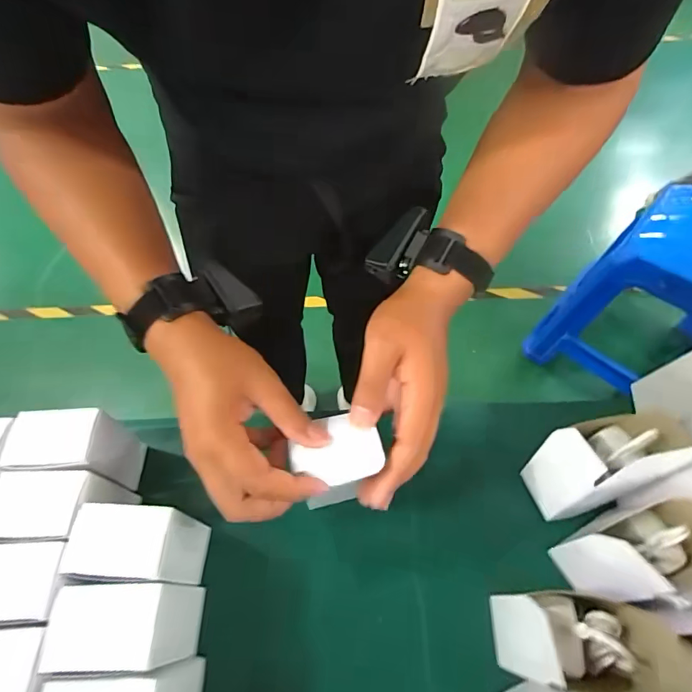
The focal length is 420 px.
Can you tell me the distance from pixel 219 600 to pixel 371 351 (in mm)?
233

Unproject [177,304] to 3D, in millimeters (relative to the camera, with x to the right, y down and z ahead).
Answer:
(-122, -31, 296)

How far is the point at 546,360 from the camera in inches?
49.79

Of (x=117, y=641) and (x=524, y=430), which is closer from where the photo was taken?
(x=117, y=641)

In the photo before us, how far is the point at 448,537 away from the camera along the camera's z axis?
37.1cm

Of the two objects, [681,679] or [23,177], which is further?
[23,177]

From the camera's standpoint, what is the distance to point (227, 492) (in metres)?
0.278

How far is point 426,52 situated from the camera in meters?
0.235

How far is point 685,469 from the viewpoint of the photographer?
0.288 metres

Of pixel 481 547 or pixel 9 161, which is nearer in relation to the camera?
pixel 9 161

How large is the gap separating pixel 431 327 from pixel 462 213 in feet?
0.333

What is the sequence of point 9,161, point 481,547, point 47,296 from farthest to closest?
1. point 47,296
2. point 481,547
3. point 9,161

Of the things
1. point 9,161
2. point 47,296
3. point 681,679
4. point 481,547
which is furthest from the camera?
point 47,296

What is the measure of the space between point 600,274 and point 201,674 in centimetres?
115.7

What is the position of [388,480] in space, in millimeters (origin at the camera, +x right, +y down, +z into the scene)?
(28, 88, 285)

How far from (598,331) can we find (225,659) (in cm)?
149.9

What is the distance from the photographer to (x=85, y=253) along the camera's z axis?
0.315m

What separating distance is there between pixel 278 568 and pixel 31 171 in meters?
0.371

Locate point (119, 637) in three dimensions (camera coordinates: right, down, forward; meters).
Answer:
(-0.133, 0.170, 0.253)

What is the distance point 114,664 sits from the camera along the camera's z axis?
24.8 cm

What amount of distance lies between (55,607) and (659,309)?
5.346ft

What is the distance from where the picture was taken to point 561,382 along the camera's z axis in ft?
4.010

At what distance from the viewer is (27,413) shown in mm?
326
